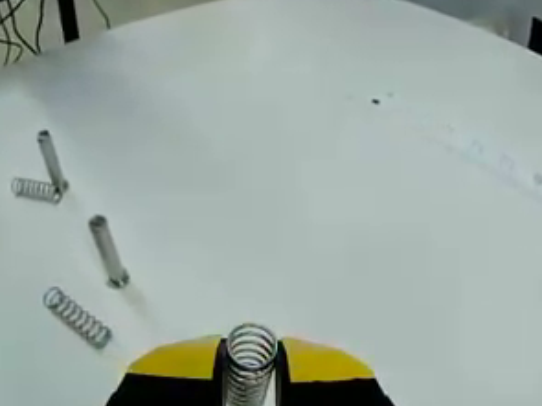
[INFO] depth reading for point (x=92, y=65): 505 mm
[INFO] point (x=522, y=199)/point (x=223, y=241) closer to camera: Point (x=223, y=241)
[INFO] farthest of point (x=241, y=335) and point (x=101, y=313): Point (x=101, y=313)
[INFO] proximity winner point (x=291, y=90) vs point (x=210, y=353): Point (x=210, y=353)
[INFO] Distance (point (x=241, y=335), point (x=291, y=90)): 384 mm
